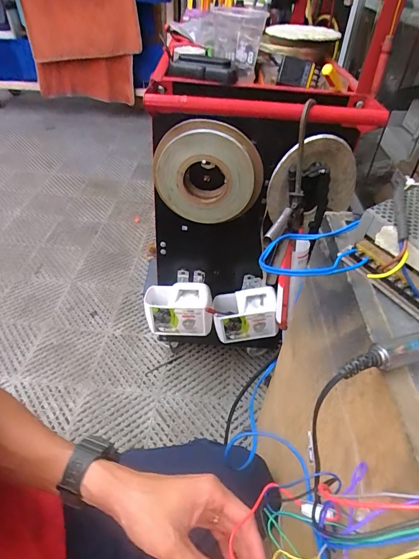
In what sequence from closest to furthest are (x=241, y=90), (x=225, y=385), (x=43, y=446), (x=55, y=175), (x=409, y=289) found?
(x=409, y=289), (x=43, y=446), (x=241, y=90), (x=225, y=385), (x=55, y=175)

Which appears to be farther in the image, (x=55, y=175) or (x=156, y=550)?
(x=55, y=175)

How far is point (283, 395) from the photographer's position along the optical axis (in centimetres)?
56.4

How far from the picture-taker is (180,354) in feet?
3.522

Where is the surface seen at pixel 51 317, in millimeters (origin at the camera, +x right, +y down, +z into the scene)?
(-510, 122, 1162)

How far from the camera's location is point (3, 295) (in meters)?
1.251

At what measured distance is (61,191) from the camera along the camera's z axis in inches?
67.30

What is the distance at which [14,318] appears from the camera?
116.4 centimetres

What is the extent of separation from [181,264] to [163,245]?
0.275 ft

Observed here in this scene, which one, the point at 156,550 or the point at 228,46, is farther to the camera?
the point at 228,46

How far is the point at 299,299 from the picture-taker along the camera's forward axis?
0.524 meters

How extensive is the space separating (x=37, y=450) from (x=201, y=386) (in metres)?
0.657

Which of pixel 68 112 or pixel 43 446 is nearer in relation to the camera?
pixel 43 446

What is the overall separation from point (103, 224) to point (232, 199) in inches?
40.86

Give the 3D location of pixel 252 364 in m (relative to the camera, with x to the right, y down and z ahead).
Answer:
(0.126, 0.250, 1.063)

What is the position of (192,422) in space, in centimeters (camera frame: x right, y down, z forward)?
(-4.2, 36.7, 92.4)

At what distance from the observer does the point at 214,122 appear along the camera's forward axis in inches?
21.82

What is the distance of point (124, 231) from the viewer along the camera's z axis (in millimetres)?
1518

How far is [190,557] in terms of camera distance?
31.8cm

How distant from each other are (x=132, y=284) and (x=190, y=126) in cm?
81.0

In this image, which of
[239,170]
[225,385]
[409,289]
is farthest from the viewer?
[225,385]

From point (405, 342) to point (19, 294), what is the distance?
125.9 centimetres

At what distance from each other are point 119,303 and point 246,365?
1.560 ft
